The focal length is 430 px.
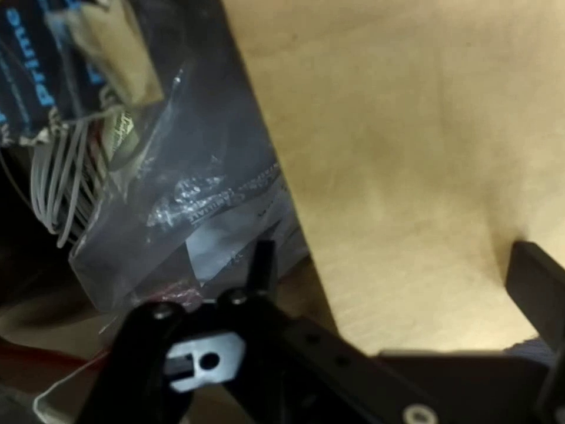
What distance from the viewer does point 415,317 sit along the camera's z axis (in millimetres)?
159

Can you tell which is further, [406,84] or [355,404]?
[406,84]

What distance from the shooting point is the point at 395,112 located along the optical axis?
13.1 centimetres

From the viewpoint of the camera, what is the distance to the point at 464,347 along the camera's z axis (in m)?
0.166

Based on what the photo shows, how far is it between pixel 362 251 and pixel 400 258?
0.014 metres

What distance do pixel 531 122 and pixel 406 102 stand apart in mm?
44

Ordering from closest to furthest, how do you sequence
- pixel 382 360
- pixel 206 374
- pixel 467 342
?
pixel 382 360 < pixel 206 374 < pixel 467 342

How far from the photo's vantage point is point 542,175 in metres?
0.143

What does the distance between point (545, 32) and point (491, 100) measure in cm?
2.4

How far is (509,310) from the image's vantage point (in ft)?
0.531

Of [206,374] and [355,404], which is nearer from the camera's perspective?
[355,404]

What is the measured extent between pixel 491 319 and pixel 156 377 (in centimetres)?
13.0

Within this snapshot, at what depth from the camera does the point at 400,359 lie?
0.309 feet

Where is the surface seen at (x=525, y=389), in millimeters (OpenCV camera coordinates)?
(49, 35, 83)

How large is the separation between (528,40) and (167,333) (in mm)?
131

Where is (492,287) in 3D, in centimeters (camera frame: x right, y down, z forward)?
(7.9, 2.9, 15.7)

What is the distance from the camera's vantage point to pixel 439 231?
0.482ft

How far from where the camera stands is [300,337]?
9.2 cm

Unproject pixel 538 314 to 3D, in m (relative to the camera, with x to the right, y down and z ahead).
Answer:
(0.083, 0.034, 0.135)

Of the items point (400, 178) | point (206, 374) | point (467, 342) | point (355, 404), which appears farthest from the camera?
point (467, 342)

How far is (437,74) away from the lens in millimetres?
128

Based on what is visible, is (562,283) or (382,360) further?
(562,283)

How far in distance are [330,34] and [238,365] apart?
0.095 meters
